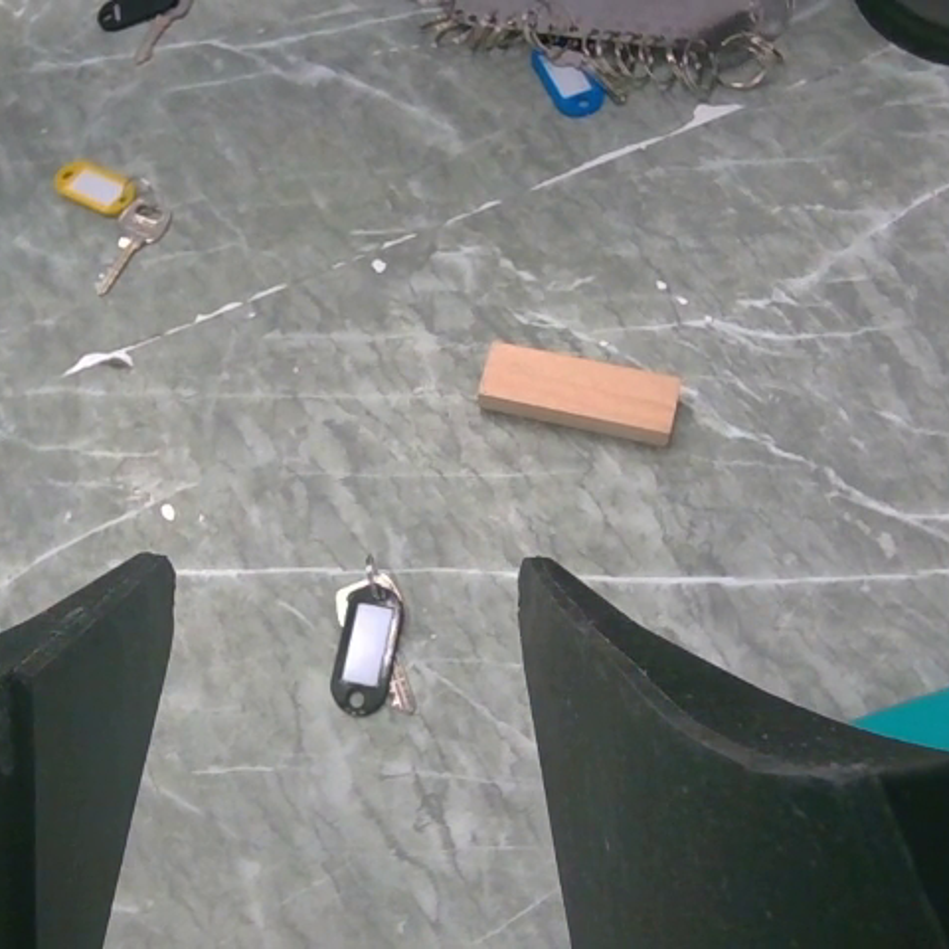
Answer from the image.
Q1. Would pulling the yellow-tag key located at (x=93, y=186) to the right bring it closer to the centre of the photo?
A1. yes

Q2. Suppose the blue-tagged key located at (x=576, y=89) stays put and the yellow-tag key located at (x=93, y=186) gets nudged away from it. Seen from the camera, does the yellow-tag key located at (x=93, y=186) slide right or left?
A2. left

